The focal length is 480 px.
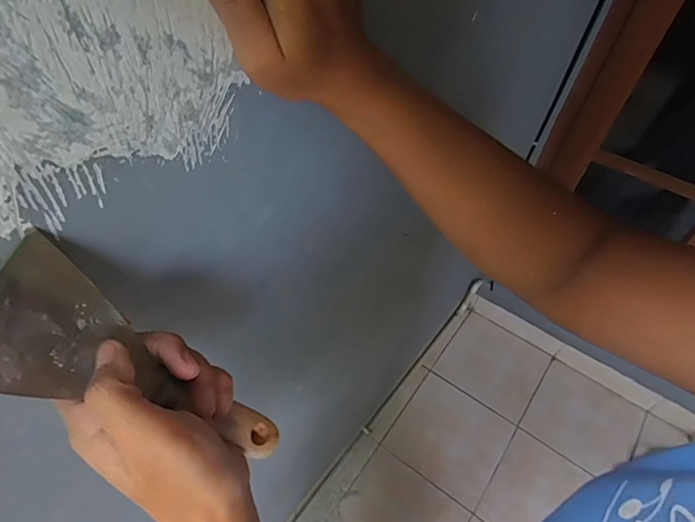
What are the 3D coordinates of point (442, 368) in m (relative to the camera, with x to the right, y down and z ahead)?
(0.288, 0.328, 1.486)

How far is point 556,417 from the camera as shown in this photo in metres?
1.421

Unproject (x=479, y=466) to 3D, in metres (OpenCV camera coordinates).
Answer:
(0.369, 0.576, 1.371)

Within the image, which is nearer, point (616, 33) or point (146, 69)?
point (146, 69)

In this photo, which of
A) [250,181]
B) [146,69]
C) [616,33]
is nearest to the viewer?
[146,69]

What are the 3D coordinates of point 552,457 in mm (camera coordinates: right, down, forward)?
(570, 550, 1380)

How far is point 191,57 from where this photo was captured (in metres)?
0.235

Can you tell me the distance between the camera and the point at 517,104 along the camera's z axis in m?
1.174

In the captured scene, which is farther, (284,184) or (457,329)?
(457,329)

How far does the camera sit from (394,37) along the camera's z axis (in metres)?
1.027

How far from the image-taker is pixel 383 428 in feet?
4.567

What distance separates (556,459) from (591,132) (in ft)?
2.898

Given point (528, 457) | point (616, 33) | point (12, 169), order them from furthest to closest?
point (528, 457) > point (616, 33) > point (12, 169)

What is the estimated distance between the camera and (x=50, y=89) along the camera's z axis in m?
0.186

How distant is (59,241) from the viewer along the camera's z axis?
0.227 m

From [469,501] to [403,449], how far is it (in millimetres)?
211

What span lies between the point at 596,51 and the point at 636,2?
10.4 centimetres

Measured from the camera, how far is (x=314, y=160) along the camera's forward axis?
40.1 cm

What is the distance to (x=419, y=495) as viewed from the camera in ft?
4.259

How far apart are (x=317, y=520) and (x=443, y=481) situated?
359mm

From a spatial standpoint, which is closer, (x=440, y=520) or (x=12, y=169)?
(x=12, y=169)

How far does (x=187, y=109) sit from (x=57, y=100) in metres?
0.071

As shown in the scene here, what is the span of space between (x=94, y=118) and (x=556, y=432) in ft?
4.917
